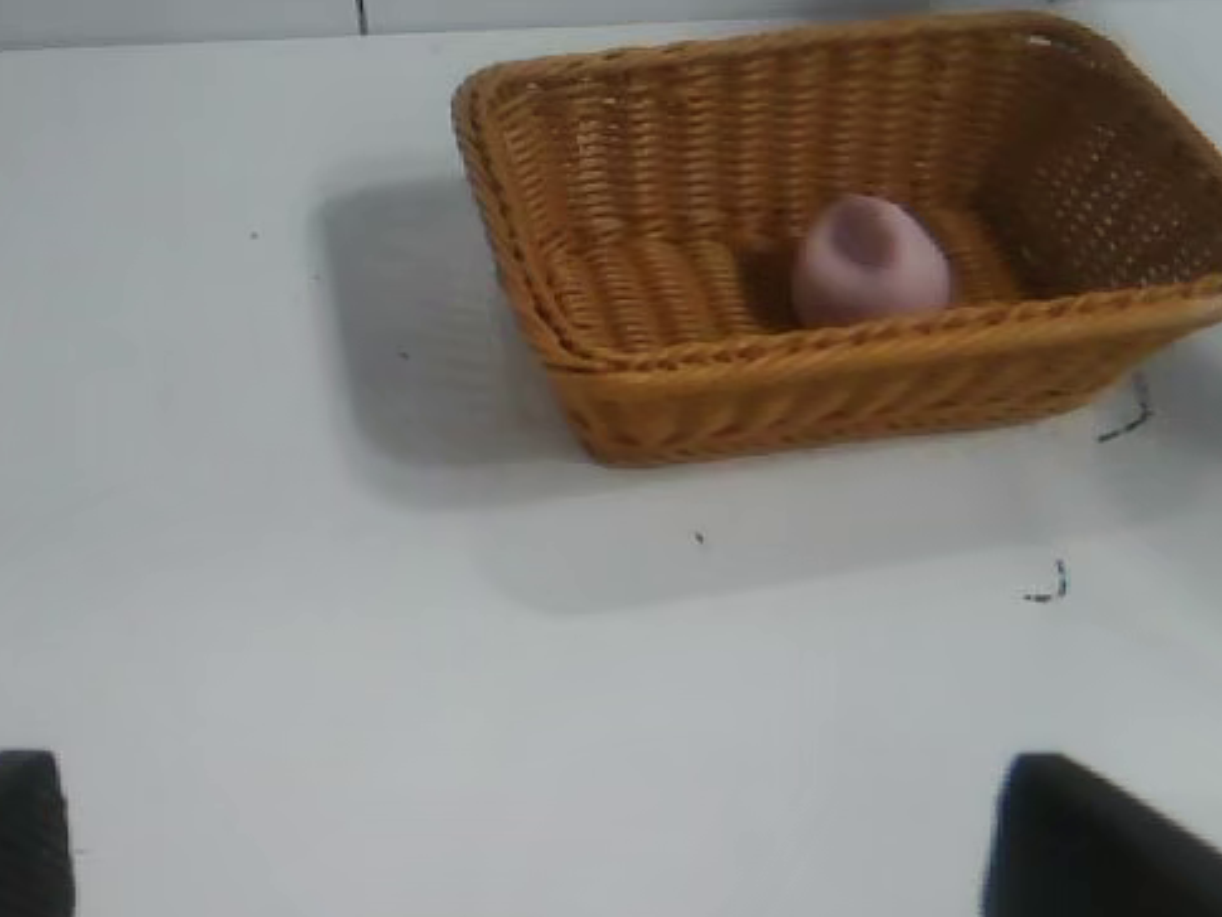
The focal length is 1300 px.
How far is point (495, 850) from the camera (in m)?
0.38
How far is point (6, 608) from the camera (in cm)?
42.3
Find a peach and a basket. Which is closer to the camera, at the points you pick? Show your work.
Peach: at (870, 255), depth ≈ 47.6 cm
Basket: at (855, 366), depth ≈ 40.5 cm
Depths: 40.5 < 47.6
Closer: basket
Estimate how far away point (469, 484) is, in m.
0.46
